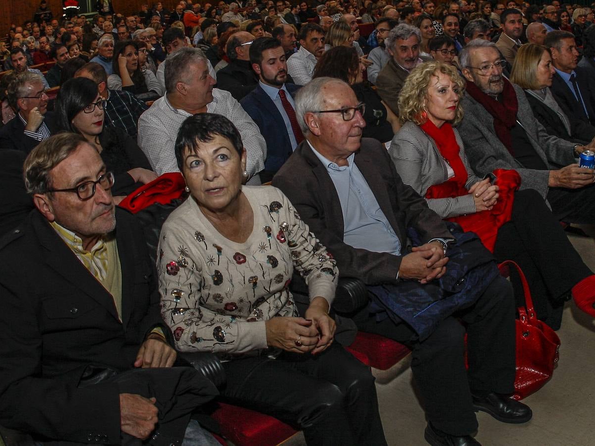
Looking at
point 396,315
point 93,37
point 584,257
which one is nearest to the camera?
point 396,315

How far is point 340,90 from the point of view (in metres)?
2.44

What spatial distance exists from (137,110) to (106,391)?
2.51 m

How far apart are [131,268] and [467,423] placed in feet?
3.93

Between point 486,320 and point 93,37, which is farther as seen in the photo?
point 93,37

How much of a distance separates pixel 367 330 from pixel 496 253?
2.77 feet

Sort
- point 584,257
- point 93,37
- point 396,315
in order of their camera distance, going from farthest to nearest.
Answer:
point 93,37
point 584,257
point 396,315

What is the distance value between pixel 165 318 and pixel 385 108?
9.22 ft

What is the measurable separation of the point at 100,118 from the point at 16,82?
1.26 m

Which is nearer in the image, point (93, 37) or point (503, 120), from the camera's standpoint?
point (503, 120)

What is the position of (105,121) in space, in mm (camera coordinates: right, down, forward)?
(-1089, -575, 3671)

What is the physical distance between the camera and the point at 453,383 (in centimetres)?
215

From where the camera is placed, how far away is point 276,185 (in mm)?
2341

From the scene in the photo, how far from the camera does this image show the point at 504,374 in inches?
91.9

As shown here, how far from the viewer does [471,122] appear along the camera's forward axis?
3.07 m

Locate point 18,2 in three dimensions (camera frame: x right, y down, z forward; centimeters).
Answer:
(-826, -655, 1909)

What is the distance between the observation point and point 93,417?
1.58m

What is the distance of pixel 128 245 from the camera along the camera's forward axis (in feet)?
6.30

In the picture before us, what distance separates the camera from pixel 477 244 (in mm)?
2378

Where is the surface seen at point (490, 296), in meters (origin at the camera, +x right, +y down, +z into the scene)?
(0.67, 0.25, 2.29)

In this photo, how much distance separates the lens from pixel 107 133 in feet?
10.3

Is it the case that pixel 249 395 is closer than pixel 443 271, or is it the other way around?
pixel 249 395

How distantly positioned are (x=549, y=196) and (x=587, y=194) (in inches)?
6.6
